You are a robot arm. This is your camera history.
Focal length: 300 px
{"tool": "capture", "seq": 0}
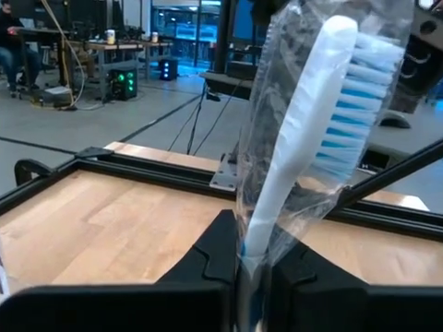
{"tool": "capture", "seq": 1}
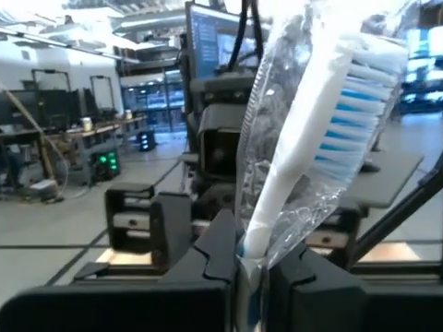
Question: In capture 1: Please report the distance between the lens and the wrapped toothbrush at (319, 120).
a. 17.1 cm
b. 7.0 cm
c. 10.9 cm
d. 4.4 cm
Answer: b

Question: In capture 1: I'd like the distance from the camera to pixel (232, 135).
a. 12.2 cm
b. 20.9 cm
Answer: b

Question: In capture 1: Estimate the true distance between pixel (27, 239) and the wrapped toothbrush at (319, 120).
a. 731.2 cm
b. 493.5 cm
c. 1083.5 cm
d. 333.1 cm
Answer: d

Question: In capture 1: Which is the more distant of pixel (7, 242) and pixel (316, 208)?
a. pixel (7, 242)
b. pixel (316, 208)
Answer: a

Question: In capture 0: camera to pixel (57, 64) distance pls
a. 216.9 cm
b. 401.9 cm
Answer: b

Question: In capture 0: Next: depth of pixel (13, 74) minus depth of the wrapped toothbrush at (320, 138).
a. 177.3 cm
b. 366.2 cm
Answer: b

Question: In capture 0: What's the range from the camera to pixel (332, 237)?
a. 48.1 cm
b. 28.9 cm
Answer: a

